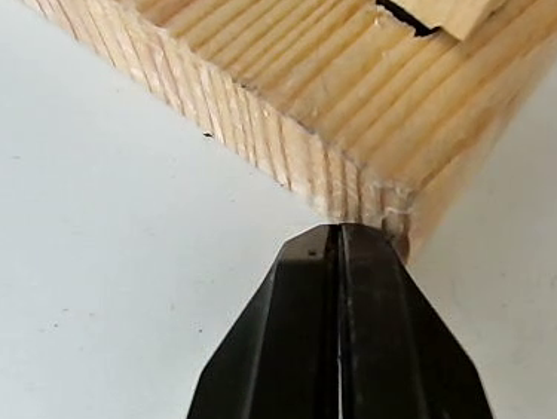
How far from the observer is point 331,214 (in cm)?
9.8

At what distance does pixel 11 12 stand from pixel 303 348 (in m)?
0.12

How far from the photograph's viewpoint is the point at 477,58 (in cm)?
9.8

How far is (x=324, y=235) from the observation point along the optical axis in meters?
0.09

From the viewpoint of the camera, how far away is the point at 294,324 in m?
0.07

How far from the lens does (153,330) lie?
0.10m

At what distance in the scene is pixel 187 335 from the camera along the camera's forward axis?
9.6cm

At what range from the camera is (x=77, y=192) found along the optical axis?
4.37 inches

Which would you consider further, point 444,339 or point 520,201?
point 520,201

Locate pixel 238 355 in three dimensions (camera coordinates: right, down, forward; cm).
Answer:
(-0.5, 2.1, 6.4)

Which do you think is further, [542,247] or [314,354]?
[542,247]

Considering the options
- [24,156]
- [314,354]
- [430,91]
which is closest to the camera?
[314,354]

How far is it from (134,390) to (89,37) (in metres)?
0.09

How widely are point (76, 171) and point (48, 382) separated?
47 millimetres

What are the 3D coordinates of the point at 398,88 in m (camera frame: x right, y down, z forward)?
(0.026, -0.026, 0.094)

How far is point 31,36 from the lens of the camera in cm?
12.8

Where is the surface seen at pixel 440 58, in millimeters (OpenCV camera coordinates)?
(36, -34, 97)

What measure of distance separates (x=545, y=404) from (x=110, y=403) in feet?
0.28

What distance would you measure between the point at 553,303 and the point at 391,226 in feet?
0.13

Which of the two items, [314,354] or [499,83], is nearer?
[314,354]

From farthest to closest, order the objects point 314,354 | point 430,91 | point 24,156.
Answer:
point 24,156
point 430,91
point 314,354

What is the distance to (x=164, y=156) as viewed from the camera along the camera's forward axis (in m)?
0.11

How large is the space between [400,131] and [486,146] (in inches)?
0.92
